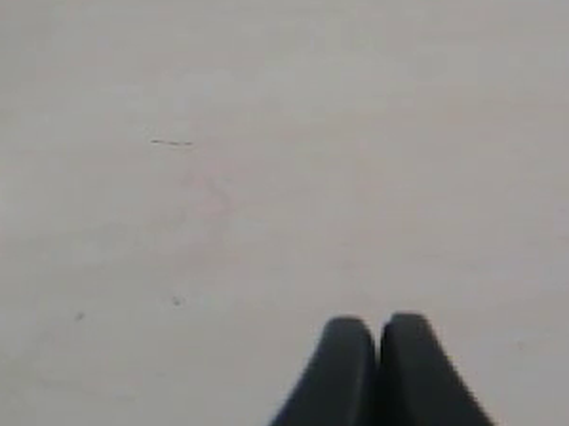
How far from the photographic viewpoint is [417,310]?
0.36 meters

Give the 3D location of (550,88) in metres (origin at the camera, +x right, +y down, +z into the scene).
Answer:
(0.135, -0.063, 0.463)

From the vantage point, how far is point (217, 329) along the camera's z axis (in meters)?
0.38

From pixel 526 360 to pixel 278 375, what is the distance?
9.0cm

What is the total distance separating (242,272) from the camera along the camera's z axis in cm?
39.9

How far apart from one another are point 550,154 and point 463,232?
6.6 centimetres

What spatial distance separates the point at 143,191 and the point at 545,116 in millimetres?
196

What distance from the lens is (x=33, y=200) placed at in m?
0.47

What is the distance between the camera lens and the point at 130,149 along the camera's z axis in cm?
48.7

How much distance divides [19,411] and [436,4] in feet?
1.09

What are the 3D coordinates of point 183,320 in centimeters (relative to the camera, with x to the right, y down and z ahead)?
(-3.9, 4.2, 38.3)

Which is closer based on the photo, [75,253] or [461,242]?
[461,242]

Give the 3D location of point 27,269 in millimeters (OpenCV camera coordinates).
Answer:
(-110, 24, 427)

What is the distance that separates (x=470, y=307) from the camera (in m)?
0.36

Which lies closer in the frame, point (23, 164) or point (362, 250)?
point (362, 250)

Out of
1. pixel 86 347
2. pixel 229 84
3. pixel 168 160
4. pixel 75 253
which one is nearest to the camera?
pixel 86 347

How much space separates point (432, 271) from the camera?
0.38 metres

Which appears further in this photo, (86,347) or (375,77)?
(375,77)

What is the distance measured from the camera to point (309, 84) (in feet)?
1.66

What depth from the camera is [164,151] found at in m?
0.48

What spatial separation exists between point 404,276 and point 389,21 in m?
0.22

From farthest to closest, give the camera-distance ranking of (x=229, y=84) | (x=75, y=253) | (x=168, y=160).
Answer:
(x=229, y=84), (x=168, y=160), (x=75, y=253)

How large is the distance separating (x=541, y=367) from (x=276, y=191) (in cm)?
15.7
